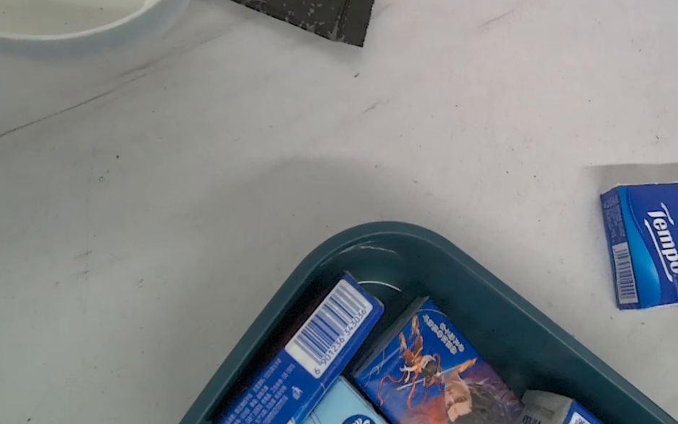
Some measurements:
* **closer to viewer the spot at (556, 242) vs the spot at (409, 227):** The spot at (409, 227).
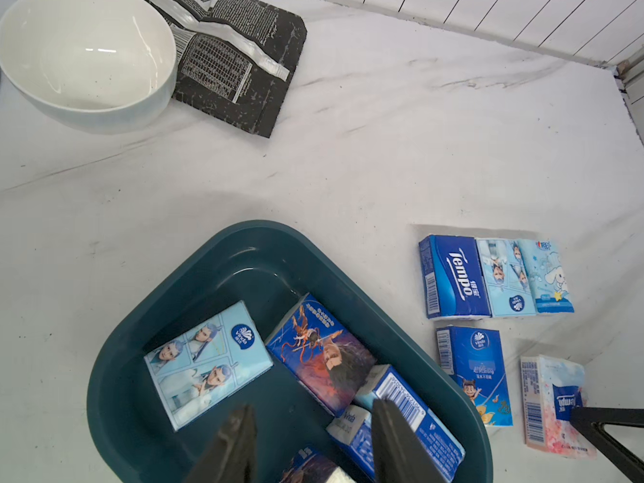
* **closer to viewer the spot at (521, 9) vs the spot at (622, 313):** The spot at (622, 313).
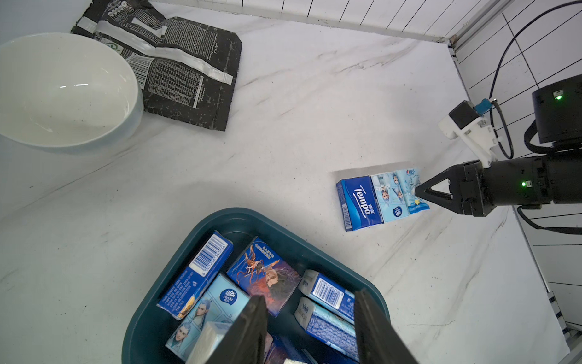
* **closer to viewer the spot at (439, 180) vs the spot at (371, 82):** The spot at (439, 180).
